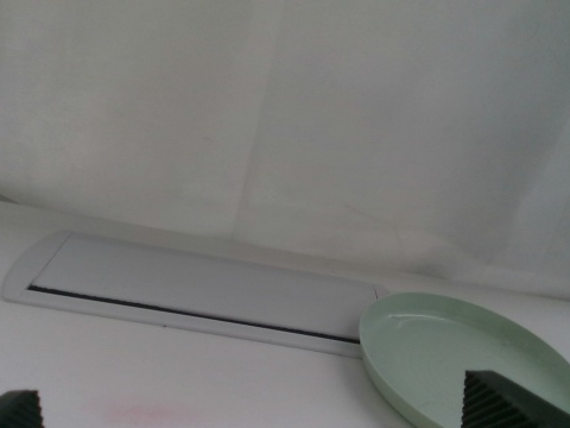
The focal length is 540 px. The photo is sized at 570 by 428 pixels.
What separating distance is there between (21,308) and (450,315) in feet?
1.244

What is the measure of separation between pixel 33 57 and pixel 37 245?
17.5cm

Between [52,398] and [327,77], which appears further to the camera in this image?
[327,77]

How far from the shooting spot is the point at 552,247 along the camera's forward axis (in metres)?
0.593

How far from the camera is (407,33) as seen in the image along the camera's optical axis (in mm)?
487

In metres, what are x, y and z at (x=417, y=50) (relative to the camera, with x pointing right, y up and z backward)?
(0.120, 0.149, -0.494)

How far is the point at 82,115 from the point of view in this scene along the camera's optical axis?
523 mm

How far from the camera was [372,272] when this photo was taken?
0.584 metres

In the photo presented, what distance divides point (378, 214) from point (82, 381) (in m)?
0.337

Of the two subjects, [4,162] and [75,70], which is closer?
[75,70]

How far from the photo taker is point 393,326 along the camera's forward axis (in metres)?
0.493

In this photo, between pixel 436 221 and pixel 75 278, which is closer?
pixel 75 278

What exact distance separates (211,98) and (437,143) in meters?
0.225

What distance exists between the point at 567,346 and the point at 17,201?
574 millimetres

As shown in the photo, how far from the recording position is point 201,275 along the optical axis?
0.502m

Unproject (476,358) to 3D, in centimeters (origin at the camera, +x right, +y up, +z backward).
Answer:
(16.7, -12.6, -47.5)

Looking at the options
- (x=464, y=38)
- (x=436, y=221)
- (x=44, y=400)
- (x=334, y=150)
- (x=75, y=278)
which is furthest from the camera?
(x=436, y=221)

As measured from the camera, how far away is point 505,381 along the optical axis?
0.348 feet

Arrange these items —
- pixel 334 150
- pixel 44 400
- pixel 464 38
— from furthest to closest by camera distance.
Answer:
pixel 334 150 → pixel 464 38 → pixel 44 400

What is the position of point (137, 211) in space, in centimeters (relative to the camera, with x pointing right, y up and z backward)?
(-15.7, 0.3, -56.9)

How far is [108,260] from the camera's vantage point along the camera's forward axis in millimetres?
491

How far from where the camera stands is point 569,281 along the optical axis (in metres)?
0.614

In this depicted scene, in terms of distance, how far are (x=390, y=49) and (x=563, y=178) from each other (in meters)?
0.227
